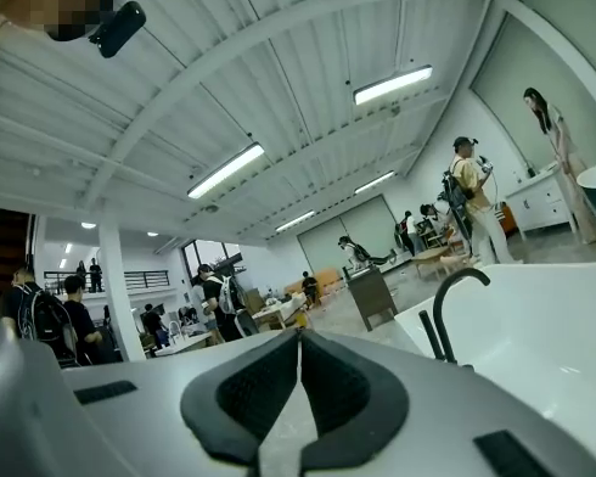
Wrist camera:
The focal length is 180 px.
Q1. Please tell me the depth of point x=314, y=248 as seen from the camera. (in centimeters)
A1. 547.6 centimeters

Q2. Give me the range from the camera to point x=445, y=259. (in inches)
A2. 49.1 inches

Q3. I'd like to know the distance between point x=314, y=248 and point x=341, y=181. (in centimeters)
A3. 207.6 centimeters

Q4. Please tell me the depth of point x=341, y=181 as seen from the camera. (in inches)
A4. 183.4 inches

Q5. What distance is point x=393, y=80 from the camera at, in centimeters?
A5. 164.1 centimeters

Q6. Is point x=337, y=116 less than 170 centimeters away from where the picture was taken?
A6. no

